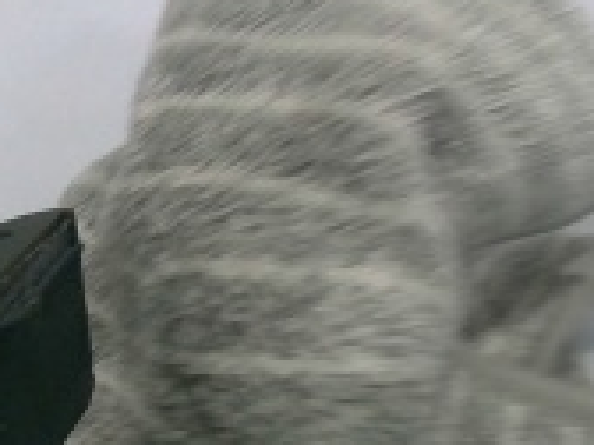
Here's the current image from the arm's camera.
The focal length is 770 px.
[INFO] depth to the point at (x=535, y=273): 18.0 cm
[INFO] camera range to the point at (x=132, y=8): 24.7 cm
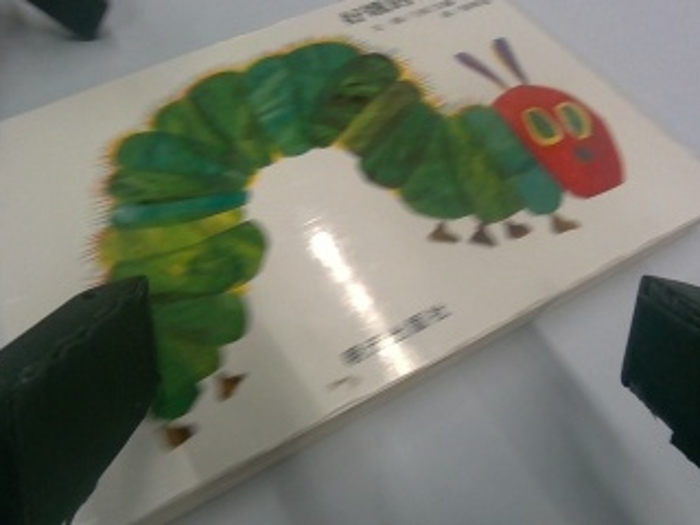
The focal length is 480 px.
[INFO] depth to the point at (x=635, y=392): 8.3 cm
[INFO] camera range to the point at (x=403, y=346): 10.6 cm
